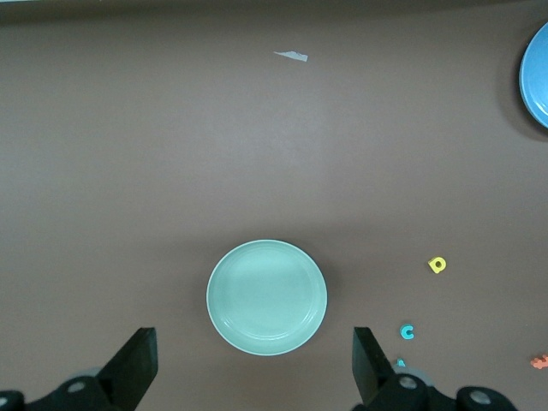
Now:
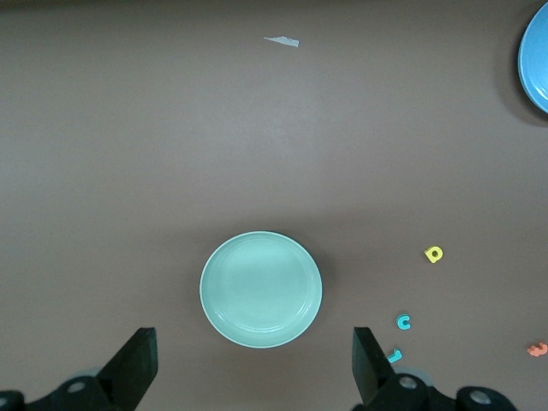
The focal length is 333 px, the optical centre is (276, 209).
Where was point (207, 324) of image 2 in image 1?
[213, 332]
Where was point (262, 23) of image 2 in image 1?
[272, 38]
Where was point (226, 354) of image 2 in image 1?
[231, 361]
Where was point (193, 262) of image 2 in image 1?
[201, 269]
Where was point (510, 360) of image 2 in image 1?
[513, 372]
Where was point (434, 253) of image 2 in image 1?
[437, 264]
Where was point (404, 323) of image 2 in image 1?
[408, 333]
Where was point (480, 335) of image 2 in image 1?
[483, 346]
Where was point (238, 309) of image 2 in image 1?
[244, 317]
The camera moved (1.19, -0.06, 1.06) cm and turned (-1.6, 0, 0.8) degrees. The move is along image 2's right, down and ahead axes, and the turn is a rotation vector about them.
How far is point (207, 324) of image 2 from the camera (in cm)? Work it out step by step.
Match in image 1: (213, 332)
Lens distortion: small
Without the rotation = (213, 332) rotated by (1.6, 0, -0.8) degrees = (215, 322)
Disparity in x = 215 − 207 = 8 px, too small to triangulate
Depth ≈ 57.0 cm
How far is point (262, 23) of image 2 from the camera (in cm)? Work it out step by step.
Match in image 1: (272, 38)
Lens distortion: small
Without the rotation = (272, 38) rotated by (1.6, 0, -0.8) degrees = (269, 26)
Disparity in x = 269 − 262 = 7 px, too small to triangulate
Depth ≈ 51.1 cm
